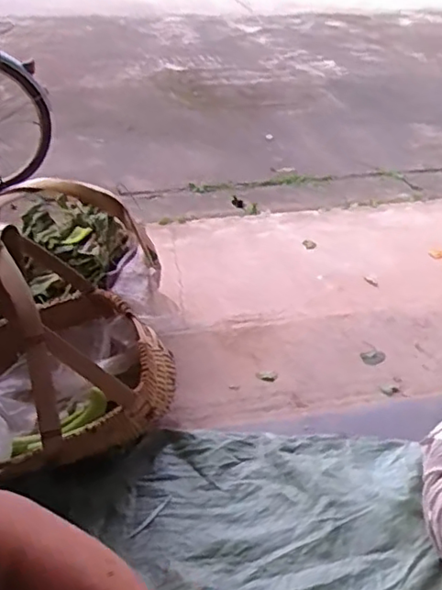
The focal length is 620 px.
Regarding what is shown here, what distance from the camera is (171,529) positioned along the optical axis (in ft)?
3.407

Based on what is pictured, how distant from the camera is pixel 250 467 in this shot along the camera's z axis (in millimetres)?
1158

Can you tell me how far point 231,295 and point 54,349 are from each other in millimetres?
849

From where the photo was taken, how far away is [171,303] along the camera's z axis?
4.651 ft

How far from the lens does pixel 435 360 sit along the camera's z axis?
4.786 feet

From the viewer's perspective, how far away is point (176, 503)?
1.087 m

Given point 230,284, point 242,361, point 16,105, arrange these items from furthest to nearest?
point 16,105 → point 230,284 → point 242,361

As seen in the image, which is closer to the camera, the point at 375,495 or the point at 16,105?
the point at 375,495

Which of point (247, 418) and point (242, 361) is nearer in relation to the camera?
point (247, 418)

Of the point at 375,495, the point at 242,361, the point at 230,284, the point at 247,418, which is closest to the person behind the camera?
the point at 375,495

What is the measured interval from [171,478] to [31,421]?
0.962ft

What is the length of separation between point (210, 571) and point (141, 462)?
0.244m

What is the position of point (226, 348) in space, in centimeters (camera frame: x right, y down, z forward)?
(1.5, 12.9, 150.4)

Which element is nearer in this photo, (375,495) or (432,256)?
(375,495)

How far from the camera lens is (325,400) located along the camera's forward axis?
1348 millimetres

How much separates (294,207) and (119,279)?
123.2 centimetres

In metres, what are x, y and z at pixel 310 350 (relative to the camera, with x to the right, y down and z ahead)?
(0.220, 0.138, 1.514)

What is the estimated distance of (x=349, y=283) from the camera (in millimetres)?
1860

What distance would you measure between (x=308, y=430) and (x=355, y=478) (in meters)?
0.145

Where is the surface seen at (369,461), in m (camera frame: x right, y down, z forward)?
(0.281, 0.316, 1.163)

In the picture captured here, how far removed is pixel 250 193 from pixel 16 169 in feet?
3.219

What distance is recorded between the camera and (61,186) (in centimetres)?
133.3

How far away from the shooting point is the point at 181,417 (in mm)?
1296
